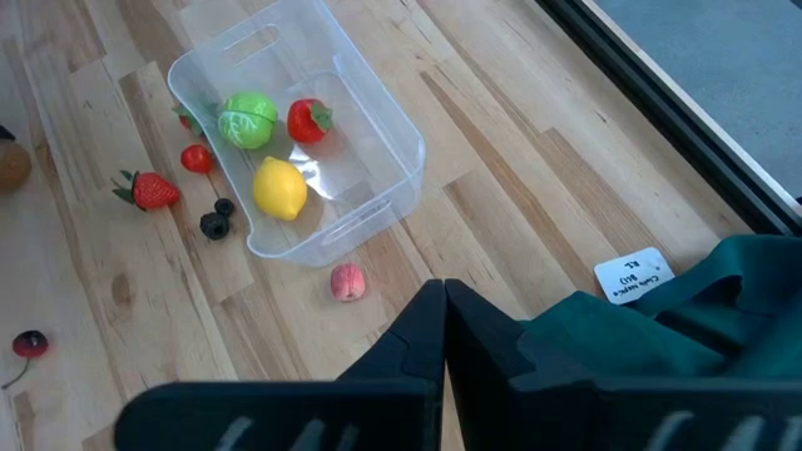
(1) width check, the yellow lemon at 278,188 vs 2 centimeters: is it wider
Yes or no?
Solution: yes
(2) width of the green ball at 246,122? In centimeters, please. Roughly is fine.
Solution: roughly 5 centimeters
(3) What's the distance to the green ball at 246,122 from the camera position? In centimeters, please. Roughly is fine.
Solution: roughly 36 centimeters
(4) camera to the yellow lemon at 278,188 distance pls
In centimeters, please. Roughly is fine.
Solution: roughly 34 centimeters
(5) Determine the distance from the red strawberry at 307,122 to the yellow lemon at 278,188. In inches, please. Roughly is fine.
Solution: roughly 3 inches
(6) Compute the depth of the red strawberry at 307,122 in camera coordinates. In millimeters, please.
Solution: roughly 371 millimeters
